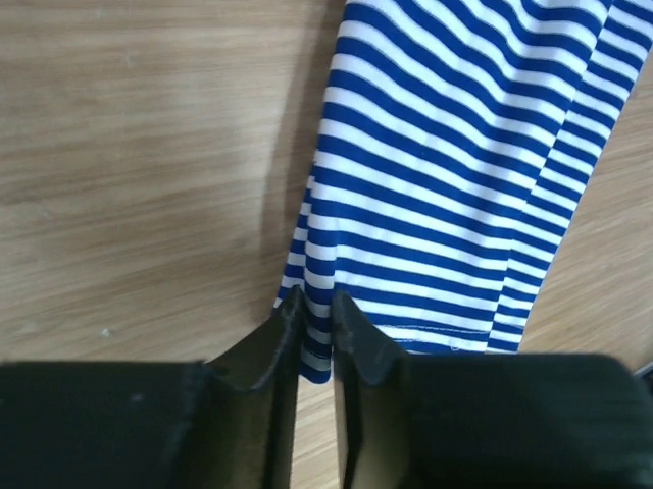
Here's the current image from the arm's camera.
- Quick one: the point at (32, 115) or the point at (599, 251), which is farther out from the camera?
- the point at (599, 251)
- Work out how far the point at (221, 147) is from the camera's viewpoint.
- approximately 12.7 cm
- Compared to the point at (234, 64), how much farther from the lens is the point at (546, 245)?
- approximately 8.7 cm
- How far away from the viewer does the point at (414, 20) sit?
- approximately 13.3 cm
